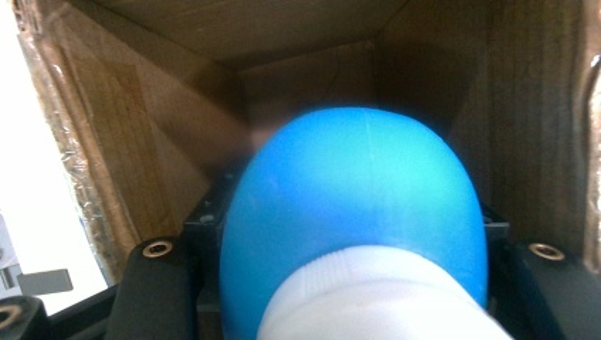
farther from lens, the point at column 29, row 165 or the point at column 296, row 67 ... The point at column 29, row 165.
